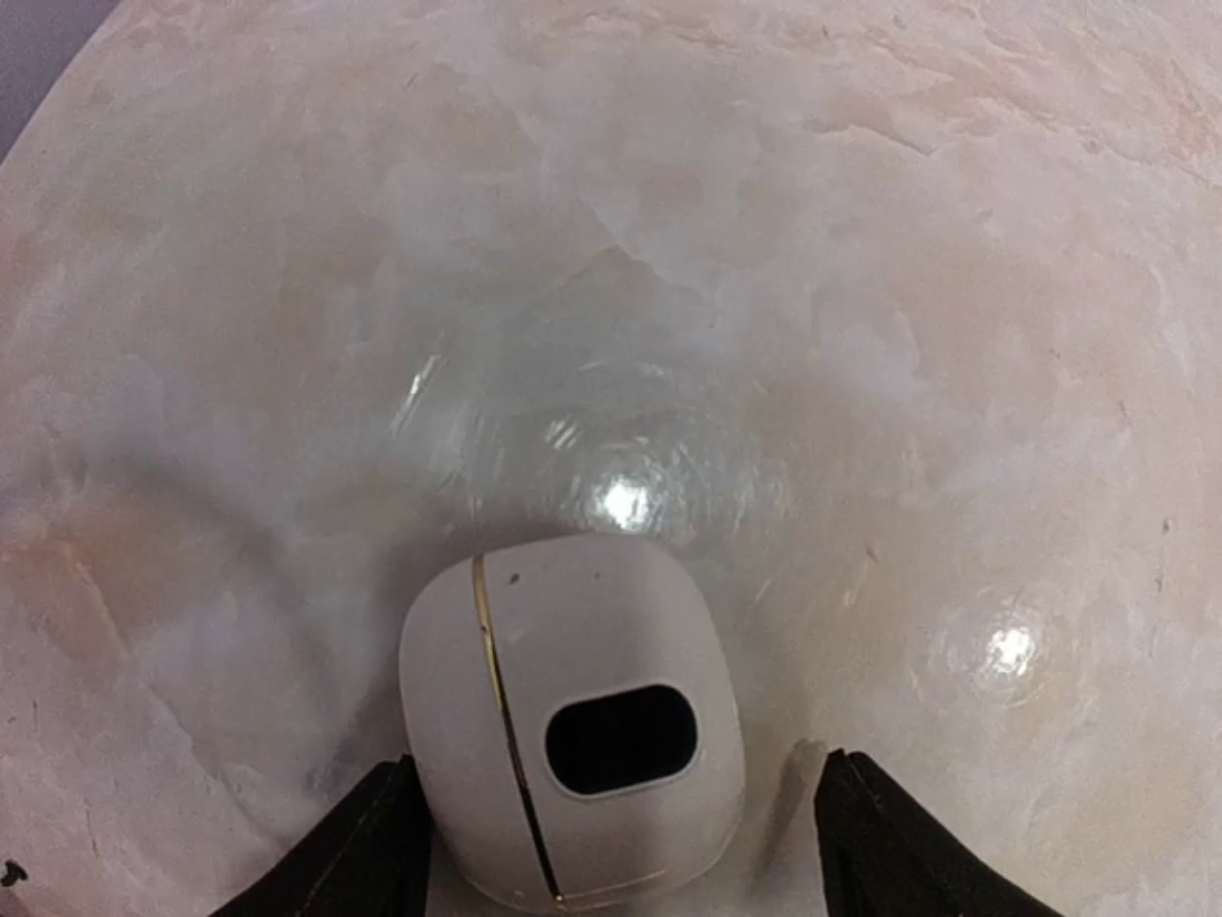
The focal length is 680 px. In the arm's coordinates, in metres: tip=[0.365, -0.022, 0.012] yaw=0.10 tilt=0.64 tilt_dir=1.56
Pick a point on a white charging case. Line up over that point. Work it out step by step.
White charging case: pixel (569, 736)
Spot straight below the gripper: (620, 793)
Gap right in the picture ≈ -0.008 m
Gap up in the picture ≈ 0.013 m
Picture right, in the arm's axes = (cos(yaw), sin(yaw)) = (cos(0.10), sin(0.10)) = (0.995, 0.100)
Picture up, in the arm's axes = (-sin(yaw), cos(yaw)) = (-0.100, 0.995)
Move = gap right * picture right + gap up * picture up = -0.008 * (0.995, 0.100) + 0.013 * (-0.100, 0.995) = (-0.009, 0.012) m
Goal = tip + move = (0.365, -0.022) + (-0.009, 0.012) = (0.356, -0.010) m
Length of the move = sqrt((-0.009)^2 + 0.012^2) = 0.015 m
Lined up already (within 0.02 m)? 0.015 < 0.02, so yes
